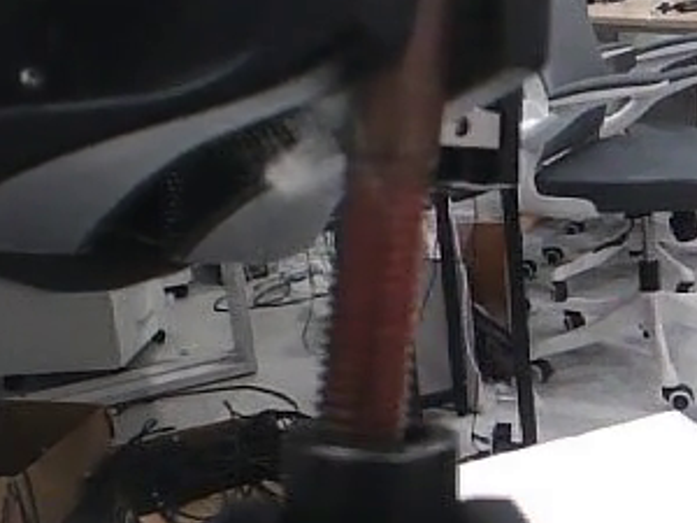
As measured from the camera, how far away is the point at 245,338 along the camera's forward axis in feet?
10.11

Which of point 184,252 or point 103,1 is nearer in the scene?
point 103,1

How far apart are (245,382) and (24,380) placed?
616mm

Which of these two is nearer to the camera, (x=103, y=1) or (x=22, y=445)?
(x=103, y=1)

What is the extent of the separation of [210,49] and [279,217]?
4.0cm

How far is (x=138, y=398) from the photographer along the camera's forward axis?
9.675 feet

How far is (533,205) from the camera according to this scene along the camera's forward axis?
2.66 m

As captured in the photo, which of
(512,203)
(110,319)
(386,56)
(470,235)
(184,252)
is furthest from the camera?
(110,319)

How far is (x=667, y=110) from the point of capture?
3.38m

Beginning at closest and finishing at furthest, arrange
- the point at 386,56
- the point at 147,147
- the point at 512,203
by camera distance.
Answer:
the point at 386,56 < the point at 147,147 < the point at 512,203

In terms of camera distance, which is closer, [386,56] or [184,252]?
[386,56]

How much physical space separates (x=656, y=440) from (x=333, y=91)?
0.72 m

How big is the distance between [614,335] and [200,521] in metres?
1.32

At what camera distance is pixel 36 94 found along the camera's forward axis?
0.15 metres

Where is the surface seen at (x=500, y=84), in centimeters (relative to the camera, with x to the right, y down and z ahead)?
(1.5, -1.8, 11.5)

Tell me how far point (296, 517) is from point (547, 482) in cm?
65.7

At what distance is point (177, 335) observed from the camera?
3.32 m

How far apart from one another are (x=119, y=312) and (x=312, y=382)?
58.8cm

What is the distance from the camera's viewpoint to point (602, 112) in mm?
2842

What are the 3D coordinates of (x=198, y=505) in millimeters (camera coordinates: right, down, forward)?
(-258, 421, 1970)

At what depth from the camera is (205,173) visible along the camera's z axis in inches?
6.15

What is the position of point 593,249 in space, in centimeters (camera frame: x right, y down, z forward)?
(70.3, -3.3, 325.3)

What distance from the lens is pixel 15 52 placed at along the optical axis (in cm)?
14.7
